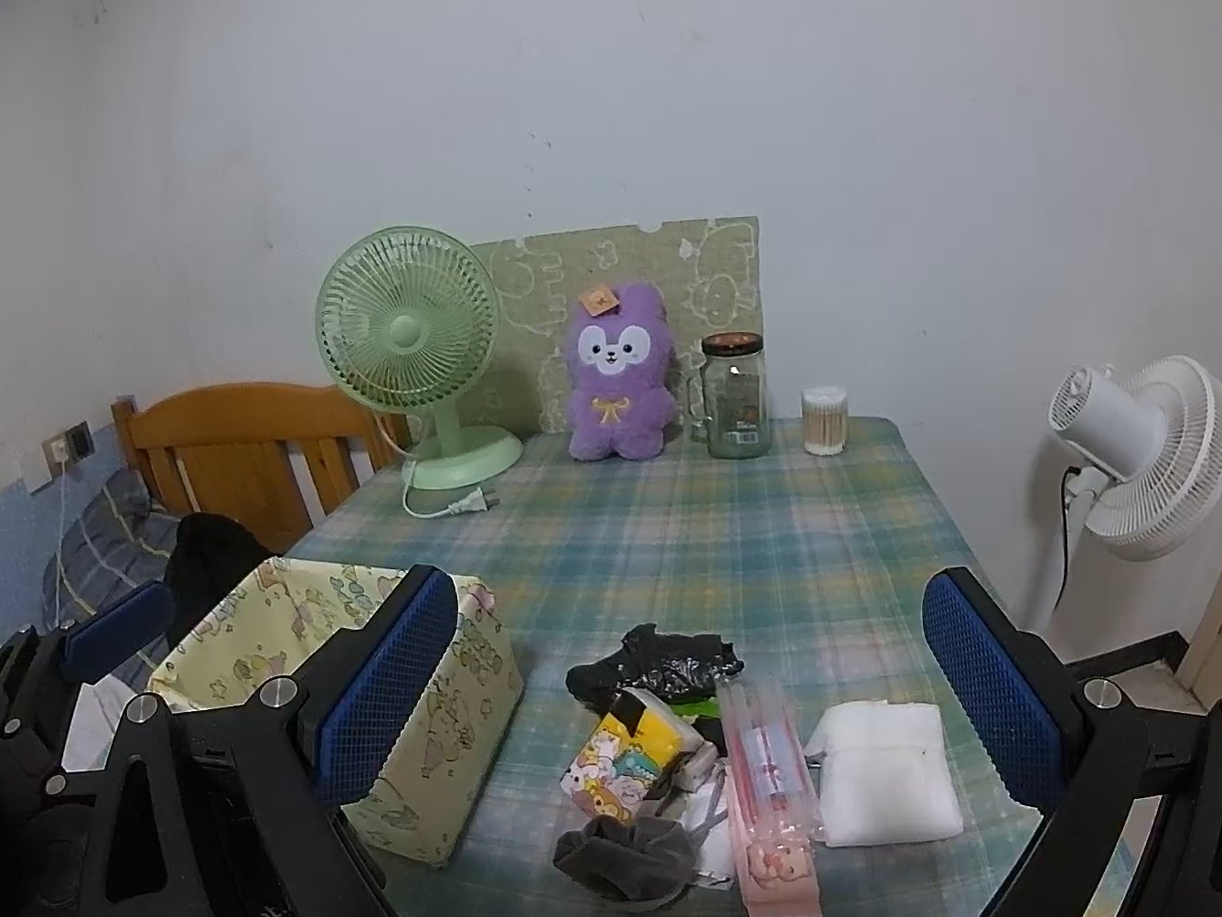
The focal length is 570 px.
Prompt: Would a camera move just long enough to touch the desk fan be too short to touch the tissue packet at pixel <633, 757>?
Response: No.

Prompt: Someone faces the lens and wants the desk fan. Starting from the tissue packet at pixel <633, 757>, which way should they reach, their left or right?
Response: Right.

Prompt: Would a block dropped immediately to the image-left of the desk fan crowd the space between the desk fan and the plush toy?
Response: No.

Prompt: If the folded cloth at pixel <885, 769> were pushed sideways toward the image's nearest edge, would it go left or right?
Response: Right.

